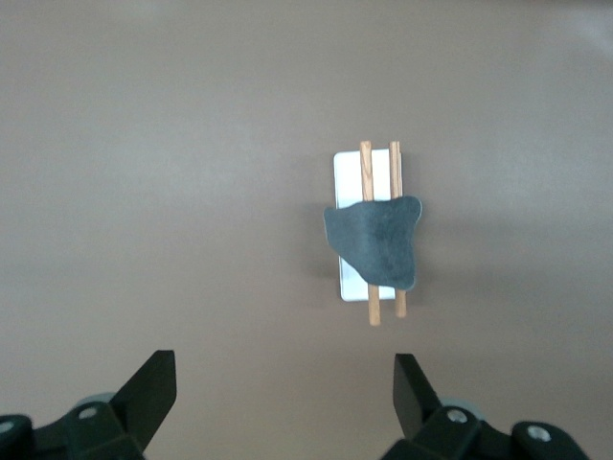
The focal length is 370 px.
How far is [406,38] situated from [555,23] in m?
0.23

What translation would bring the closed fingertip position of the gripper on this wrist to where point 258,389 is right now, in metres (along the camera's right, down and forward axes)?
(-0.079, 0.209, 0.482)

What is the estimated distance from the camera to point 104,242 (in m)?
0.63

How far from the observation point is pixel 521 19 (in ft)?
1.87

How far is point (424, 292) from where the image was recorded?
0.62m

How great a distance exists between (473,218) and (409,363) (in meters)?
0.52

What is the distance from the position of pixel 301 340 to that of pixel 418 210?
0.29 metres

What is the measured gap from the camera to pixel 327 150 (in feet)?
1.97

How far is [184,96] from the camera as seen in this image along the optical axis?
599mm

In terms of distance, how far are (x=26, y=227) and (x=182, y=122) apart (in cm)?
32.8

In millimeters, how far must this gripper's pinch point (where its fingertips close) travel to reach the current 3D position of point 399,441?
81

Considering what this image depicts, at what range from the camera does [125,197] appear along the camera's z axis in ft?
2.03

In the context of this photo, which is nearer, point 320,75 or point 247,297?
point 320,75

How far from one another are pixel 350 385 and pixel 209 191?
409 mm

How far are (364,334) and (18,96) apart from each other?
699 millimetres

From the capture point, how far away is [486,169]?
0.59 m

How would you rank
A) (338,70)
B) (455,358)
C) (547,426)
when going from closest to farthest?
1. (547,426)
2. (338,70)
3. (455,358)

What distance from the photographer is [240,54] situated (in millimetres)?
589

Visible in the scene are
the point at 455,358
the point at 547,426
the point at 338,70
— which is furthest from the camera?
the point at 455,358

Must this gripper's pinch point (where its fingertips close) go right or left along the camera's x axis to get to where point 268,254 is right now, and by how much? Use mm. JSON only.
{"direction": "left", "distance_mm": 58}

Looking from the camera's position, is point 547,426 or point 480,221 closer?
point 547,426

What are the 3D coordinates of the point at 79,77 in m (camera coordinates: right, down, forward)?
(-0.377, -0.257, 0.602)

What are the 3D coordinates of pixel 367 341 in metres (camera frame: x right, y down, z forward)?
(0.098, 0.183, 0.630)

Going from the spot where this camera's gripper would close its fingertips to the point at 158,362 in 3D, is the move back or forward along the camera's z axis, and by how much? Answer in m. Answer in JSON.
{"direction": "back", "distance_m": 0.028}

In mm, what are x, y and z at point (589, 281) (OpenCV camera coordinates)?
(460, 77, 604)

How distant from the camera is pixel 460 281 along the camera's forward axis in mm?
614

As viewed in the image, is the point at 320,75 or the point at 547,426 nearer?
the point at 547,426
